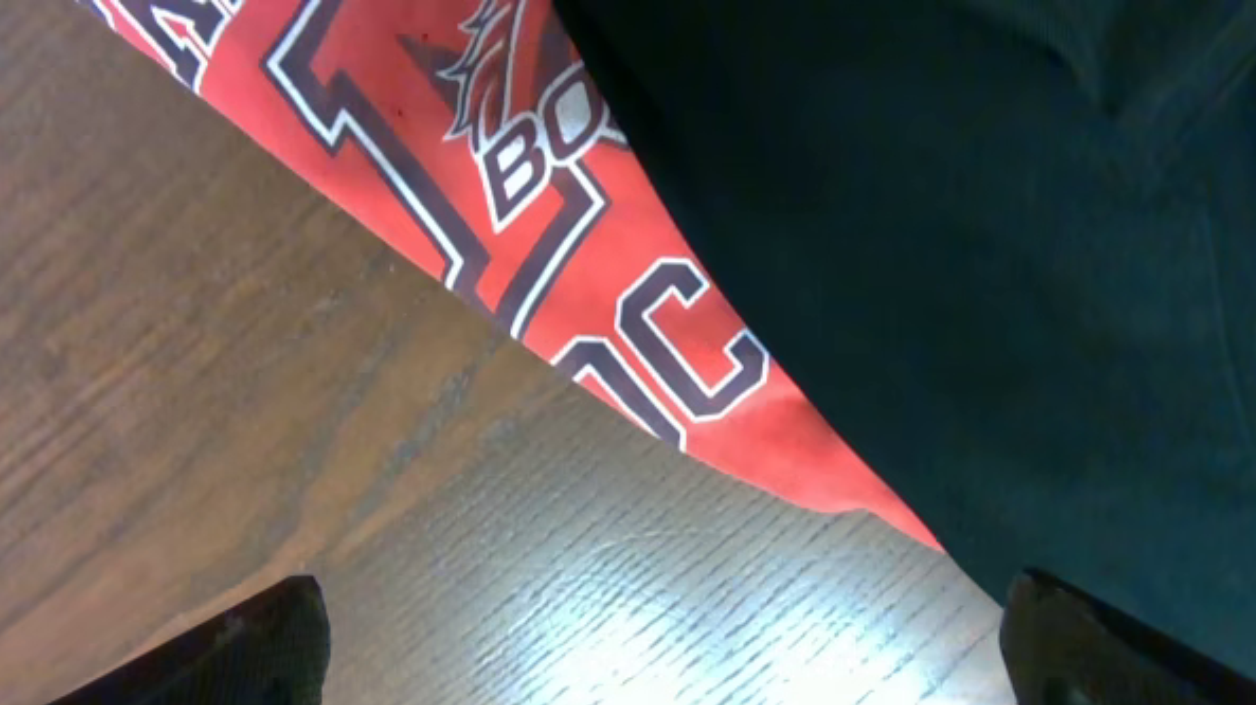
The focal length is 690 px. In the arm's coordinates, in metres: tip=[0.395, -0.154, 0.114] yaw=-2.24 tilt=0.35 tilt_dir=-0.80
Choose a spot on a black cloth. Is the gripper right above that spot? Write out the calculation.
Black cloth: pixel (1000, 191)
Where the gripper would land: (643, 456)
Offset right in the image ≈ 0.104 m
Offset up in the image ≈ 0.081 m
Image right, in the arm's axes = (cos(yaw), sin(yaw)) = (cos(-2.24), sin(-2.24)) = (-0.620, -0.784)
Image up, in the arm's axes = (-sin(yaw), cos(yaw)) = (0.784, -0.620)
Move = offset right × image right + offset up × image up = 0.104 × (-0.620, -0.784) + 0.081 × (0.784, -0.620) = (-0.001, -0.132) m
Target = tip + move = (0.395, -0.154) + (-0.001, -0.132) = (0.394, -0.286) m
Distance to move = √((-0.001)² + (-0.132)²) = 0.132 m
Lined up (within 0.02 m)? 0.132 ≥ 0.02, so no
